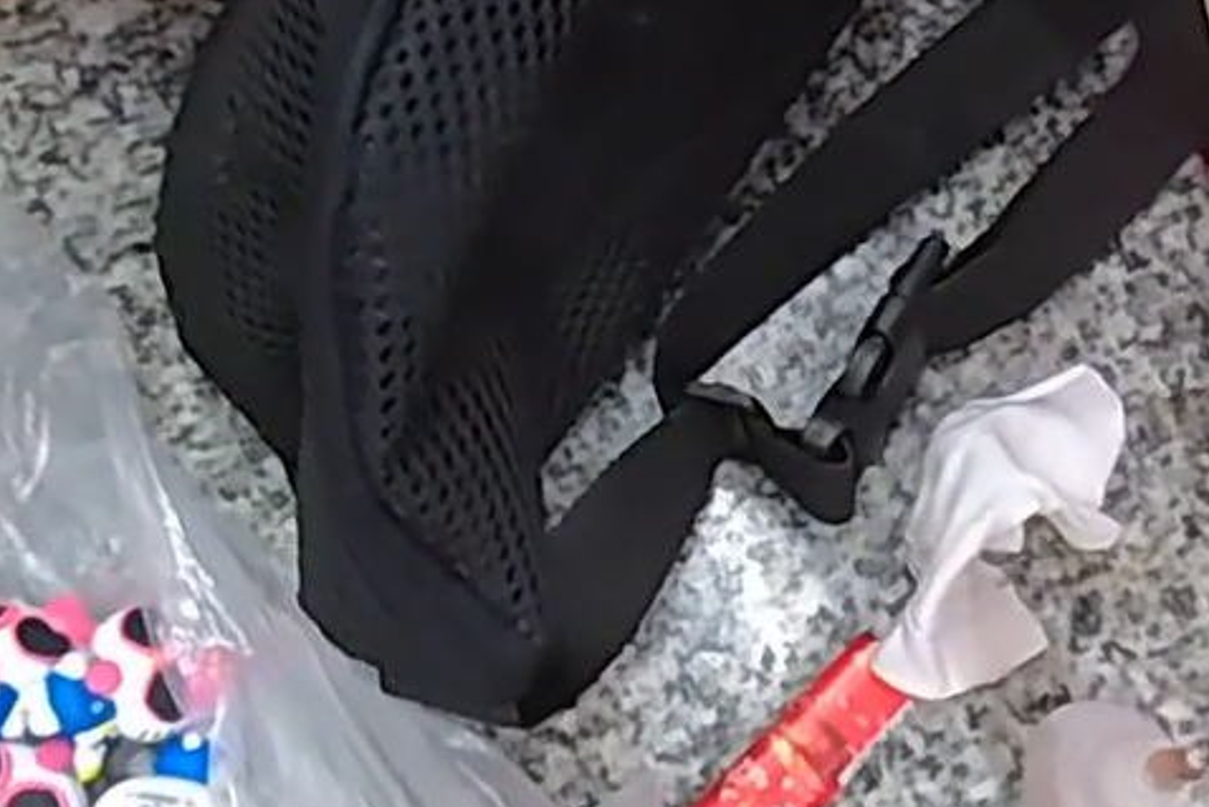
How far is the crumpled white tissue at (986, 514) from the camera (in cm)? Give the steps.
Endpoints: (1053, 375), (979, 690)
Physical size ≈ 6.7 cm
Apparent size = √((1053 - 979)² + (690 - 375)²) = 324 px
Focal length ≈ 1440 px
Distance = focal length · physical size / apparent size = 1440 · 6.7 / 324 = 29.8 cm
